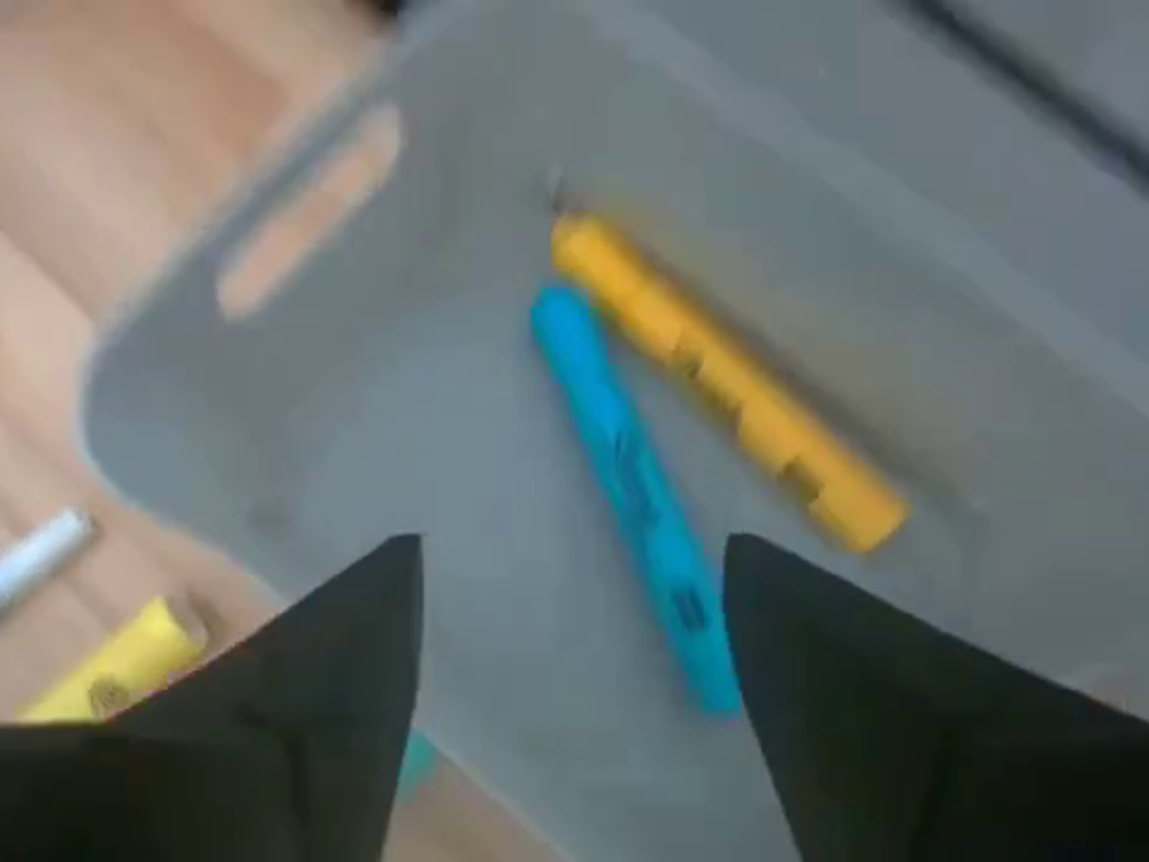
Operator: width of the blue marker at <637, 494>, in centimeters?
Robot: 1.7
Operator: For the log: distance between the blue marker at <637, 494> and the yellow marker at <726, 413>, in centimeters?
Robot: 3.5
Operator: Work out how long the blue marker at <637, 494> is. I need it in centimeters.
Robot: 12.4
